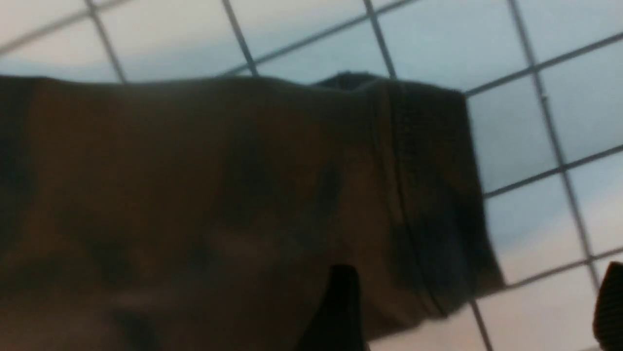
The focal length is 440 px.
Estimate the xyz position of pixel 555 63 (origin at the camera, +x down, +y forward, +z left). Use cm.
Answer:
(-4.2, 15.7, -8.3)

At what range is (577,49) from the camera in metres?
0.156

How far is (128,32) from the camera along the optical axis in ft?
0.543

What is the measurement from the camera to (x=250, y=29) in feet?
0.533

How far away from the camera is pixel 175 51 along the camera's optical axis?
0.542 feet

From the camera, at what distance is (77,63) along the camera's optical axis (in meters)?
0.168

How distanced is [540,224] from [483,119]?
46mm

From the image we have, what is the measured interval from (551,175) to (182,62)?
0.143 meters

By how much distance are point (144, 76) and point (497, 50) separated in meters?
0.130

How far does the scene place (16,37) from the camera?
0.552 feet

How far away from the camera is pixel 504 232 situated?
169 mm

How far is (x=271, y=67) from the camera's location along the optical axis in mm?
164

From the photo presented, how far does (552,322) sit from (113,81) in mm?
194

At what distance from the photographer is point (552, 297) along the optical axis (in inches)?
6.81

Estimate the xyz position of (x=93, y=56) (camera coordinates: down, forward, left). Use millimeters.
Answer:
(-48, 168, 85)

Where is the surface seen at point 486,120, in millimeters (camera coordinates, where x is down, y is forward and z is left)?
(-23, 162, -61)

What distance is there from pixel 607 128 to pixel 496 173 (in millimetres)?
41

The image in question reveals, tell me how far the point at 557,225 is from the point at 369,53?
95mm
